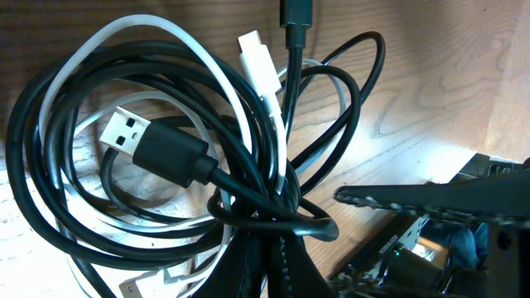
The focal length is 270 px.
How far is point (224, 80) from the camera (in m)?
0.079
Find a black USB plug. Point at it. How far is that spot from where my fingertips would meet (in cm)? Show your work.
Where the fingertips would meet: at (264, 244), depth: about 9.5 cm
Black USB plug: at (166, 151), depth: about 7.4 cm
Forward = object depth - fingertip depth = 7.4 - 9.5 = -2.1 cm
Right of the fingertips: about -2.7 cm
Down from the fingertips: about -3.3 cm
Total distance = sqrt(forward^2 + right^2 + down^2) = sqrt((-2.1)^2 + (-2.7)^2 + (-3.3)^2) = 4.8 cm
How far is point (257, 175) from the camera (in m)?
0.086
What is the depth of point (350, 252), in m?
0.355
